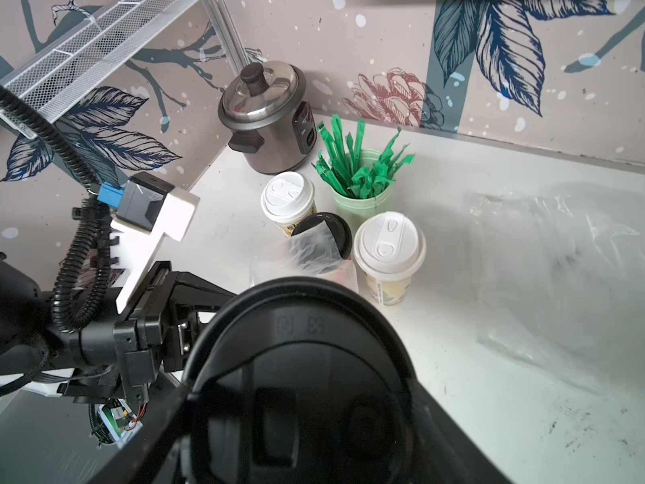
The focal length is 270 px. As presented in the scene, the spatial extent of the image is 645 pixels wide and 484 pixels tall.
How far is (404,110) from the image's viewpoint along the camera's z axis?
702 millimetres

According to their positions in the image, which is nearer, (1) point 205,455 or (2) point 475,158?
(1) point 205,455

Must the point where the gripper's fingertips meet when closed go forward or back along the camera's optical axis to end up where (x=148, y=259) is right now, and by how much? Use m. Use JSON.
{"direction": "forward", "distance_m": 0.086}

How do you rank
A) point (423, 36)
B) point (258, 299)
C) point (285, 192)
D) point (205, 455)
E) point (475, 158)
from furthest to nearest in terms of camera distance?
point (475, 158) → point (423, 36) → point (285, 192) → point (258, 299) → point (205, 455)

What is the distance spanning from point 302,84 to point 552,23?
16.77 inches

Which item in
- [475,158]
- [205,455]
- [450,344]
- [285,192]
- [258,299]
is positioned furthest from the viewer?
[475,158]

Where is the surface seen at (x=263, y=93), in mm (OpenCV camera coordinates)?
(-125, -287, 551)

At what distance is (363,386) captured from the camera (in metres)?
0.085

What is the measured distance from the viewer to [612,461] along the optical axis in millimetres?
363

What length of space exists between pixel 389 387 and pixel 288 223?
0.358 m

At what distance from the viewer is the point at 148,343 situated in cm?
17.6

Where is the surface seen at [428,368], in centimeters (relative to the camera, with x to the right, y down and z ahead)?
(16.2, 18.3, 44.0)

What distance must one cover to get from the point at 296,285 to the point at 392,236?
27.3 centimetres

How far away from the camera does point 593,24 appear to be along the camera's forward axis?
1.471 feet

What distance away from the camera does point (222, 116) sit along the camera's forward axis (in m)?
0.572

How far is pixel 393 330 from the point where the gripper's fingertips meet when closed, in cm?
3.9

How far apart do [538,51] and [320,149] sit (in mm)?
446

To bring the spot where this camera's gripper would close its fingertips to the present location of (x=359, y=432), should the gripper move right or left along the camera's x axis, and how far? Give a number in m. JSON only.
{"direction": "right", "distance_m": 0.018}

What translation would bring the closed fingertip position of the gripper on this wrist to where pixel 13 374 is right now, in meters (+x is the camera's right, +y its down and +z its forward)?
(-0.213, 0.038, 0.080)

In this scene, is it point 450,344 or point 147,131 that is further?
point 147,131

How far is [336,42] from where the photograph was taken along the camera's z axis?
0.651 m

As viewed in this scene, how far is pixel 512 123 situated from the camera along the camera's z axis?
0.608 meters

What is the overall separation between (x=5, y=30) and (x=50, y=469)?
2.381 ft

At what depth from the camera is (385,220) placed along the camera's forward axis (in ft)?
1.203

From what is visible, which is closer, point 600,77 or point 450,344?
point 450,344

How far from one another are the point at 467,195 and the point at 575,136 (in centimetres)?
22.9

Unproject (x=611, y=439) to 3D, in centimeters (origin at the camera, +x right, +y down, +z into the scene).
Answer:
(35.7, 22.8, 37.2)
